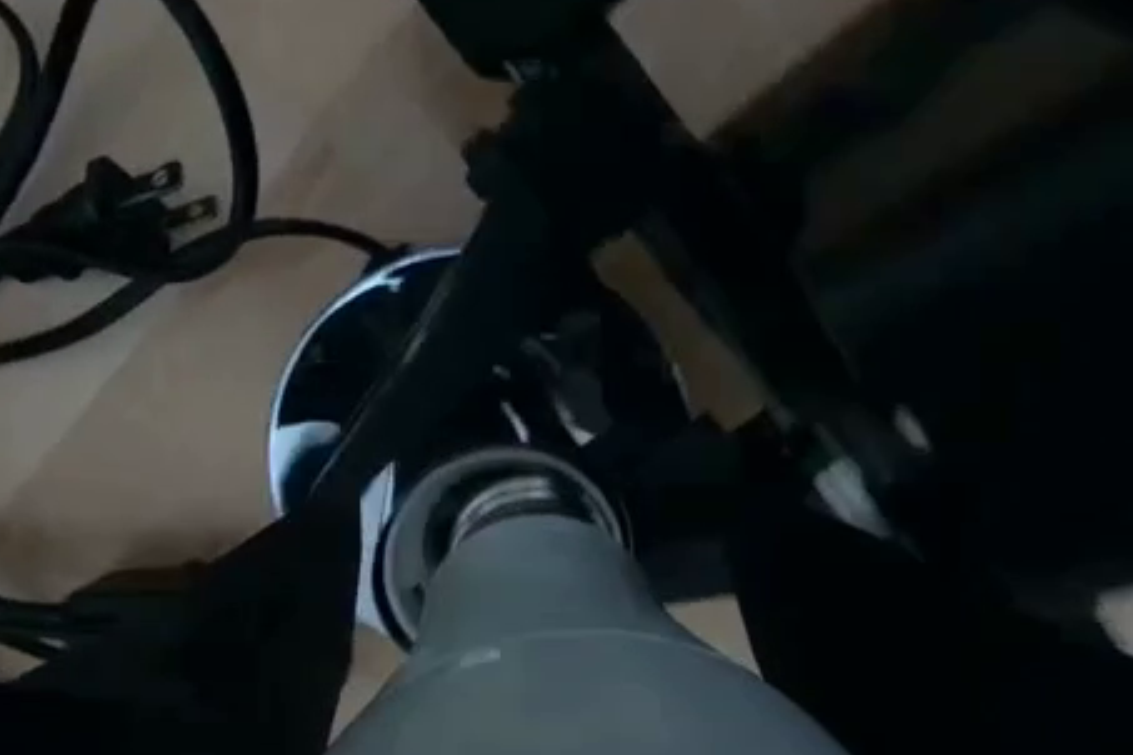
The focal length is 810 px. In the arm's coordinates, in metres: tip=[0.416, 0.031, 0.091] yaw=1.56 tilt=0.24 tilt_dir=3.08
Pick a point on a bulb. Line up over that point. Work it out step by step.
Bulb: pixel (574, 671)
Spot straight below the gripper: (541, 513)
Gap right in the picture ≈ -0.002 m
Gap up in the picture ≈ 0.001 m
Picture right, in the arm's axes = (cos(yaw), sin(yaw)) = (cos(1.56), sin(1.56)) = (0.011, 1.000)
Picture up, in the arm's axes = (-sin(yaw), cos(yaw)) = (-1.000, 0.011)
Move = gap right × picture right + gap up × picture up = -0.002 × (0.011, 1.000) + 0.001 × (-1.000, 0.011) = (-0.001, -0.002) m
Goal = tip + move = (0.416, 0.031) + (-0.001, -0.002) = (0.415, 0.029) m
Distance to move = √((-0.001)² + (-0.002)²) = 0.002 m
Lined up to begin with (within 0.02 m)? 0.002 < 0.02, so yes
